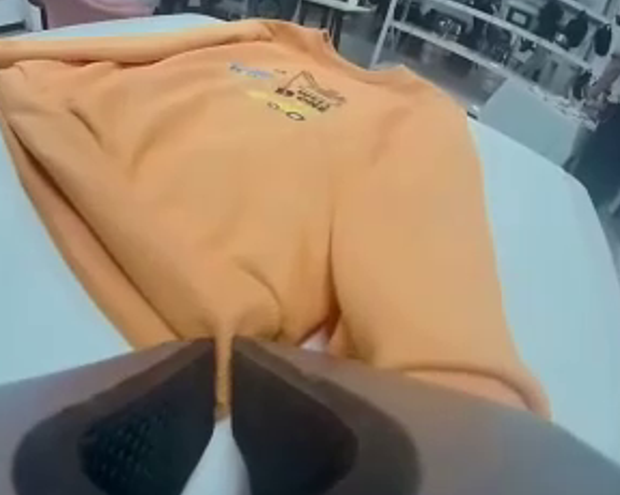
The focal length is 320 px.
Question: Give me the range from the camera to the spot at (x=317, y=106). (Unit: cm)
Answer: 30.4 cm.

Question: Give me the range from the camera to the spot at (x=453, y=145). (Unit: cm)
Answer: 30.1 cm.

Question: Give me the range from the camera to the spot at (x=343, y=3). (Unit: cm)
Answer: 200.6 cm.

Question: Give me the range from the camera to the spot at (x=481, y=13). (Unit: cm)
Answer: 244.1 cm.

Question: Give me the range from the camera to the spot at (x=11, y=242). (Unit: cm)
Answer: 12.2 cm.

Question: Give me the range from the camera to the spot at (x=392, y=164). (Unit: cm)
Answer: 25.1 cm.

